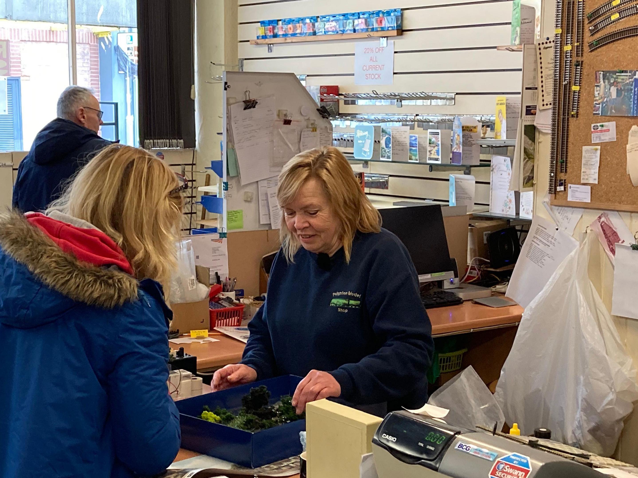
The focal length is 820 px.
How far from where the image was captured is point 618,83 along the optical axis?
3.38 meters

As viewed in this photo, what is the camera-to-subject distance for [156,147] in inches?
303

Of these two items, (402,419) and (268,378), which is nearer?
(402,419)

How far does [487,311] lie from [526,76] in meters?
1.11

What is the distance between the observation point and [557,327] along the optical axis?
3476mm

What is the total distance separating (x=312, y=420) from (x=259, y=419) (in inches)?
24.1

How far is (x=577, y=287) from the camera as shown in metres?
3.44

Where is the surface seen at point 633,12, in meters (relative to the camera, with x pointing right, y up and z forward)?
(1.24, 0.89, 3.30)

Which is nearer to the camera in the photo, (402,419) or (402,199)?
(402,419)

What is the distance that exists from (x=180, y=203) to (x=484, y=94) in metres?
3.92

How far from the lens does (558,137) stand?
361 cm

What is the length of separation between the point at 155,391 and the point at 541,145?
2.56m

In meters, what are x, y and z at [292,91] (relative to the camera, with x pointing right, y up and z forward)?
(-0.13, 0.75, 4.14)

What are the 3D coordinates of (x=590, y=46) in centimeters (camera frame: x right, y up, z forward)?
(113, 80, 348)

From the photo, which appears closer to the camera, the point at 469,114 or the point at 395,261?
the point at 395,261

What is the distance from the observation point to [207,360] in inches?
120

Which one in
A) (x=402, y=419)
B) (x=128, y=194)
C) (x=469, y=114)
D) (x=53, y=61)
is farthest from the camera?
(x=53, y=61)

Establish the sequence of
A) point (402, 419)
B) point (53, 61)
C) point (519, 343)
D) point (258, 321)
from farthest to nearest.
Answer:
point (53, 61), point (519, 343), point (258, 321), point (402, 419)

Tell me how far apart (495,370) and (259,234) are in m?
1.38

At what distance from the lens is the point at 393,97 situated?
19.6 feet

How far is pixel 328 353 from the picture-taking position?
2.34m

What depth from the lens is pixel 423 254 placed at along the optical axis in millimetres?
4194

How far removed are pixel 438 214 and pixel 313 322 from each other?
6.75 ft
